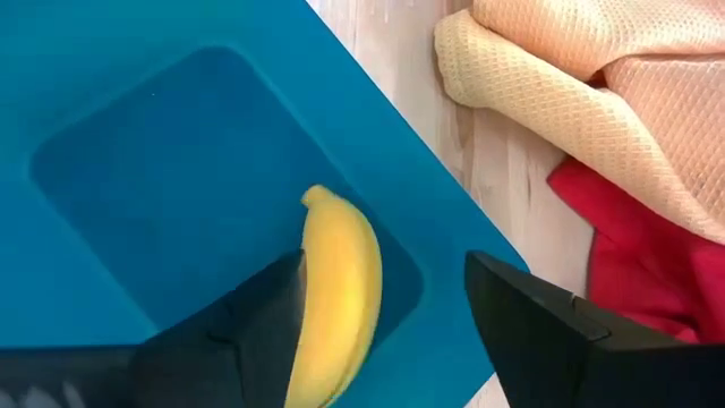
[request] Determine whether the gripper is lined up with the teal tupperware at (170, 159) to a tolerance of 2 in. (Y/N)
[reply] N
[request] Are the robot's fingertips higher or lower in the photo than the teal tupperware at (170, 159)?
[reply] Lower.
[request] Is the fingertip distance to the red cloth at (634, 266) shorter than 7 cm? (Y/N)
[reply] N
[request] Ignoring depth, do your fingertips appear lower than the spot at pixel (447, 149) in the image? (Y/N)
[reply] Y.
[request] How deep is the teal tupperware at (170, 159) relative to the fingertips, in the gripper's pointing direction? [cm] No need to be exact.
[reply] Approximately 7 cm.
